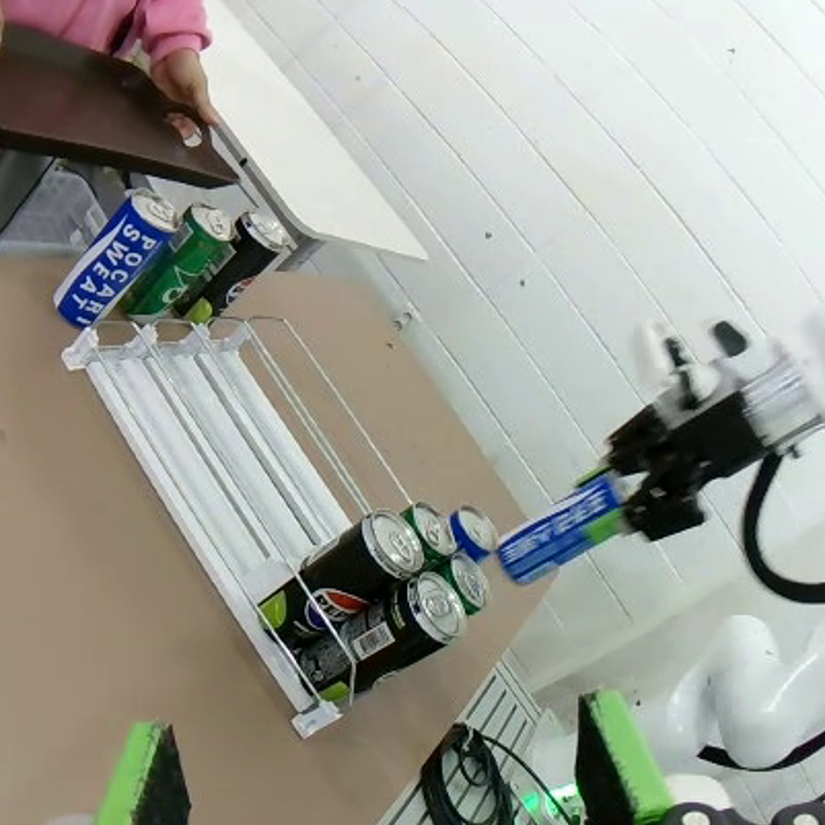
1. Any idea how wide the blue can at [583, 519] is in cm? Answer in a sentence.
The real width of the blue can at [583, 519] is roughly 4.8 centimeters.
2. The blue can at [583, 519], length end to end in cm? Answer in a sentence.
Physically, the blue can at [583, 519] is about 13.3 centimeters in length.
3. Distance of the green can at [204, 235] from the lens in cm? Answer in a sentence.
The camera is separated from the green can at [204, 235] by 63.0 centimeters.
